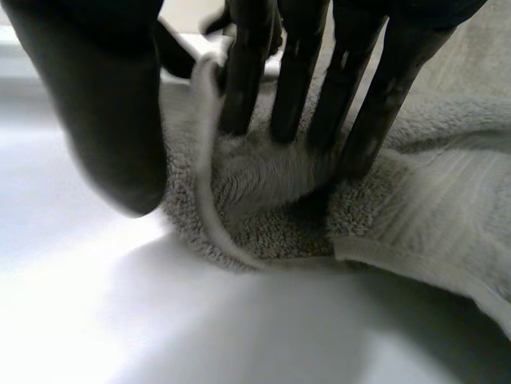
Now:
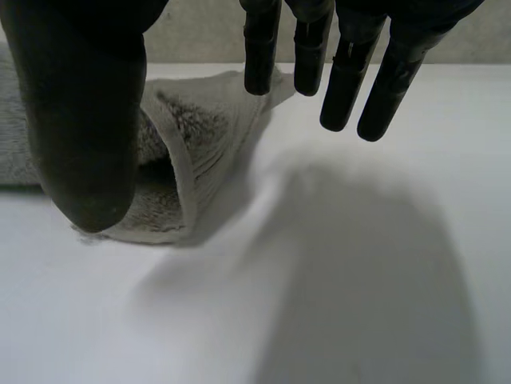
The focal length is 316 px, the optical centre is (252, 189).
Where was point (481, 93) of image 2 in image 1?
out of view
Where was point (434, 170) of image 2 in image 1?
out of view
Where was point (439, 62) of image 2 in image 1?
out of view
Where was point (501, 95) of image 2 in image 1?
out of view
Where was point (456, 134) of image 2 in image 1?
out of view
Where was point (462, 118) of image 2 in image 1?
out of view
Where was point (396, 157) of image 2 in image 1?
out of view
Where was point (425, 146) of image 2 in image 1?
out of view
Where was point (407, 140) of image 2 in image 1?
out of view
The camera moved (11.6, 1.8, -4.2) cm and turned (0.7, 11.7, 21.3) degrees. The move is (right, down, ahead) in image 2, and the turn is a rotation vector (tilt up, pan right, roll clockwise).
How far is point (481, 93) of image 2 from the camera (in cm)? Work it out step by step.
In image 1: out of view, so can't triangulate
Depth by eye: about 46.4 cm
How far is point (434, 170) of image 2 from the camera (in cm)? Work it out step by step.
In image 1: out of view, so can't triangulate
Depth by eye: about 34.6 cm
